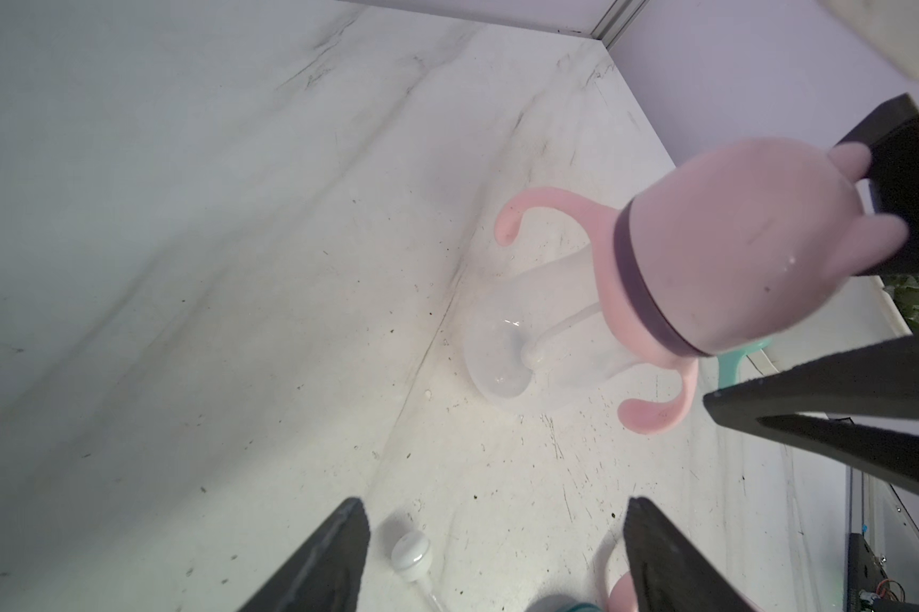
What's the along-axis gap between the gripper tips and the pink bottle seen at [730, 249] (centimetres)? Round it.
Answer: ~5 centimetres.
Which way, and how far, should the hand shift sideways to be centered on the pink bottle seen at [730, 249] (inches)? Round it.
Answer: Right: 3 inches.
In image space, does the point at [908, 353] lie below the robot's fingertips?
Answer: No.
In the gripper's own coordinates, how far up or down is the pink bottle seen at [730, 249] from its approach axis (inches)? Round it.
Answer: Up: 2 inches.
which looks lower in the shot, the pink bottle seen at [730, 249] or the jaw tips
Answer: The jaw tips.
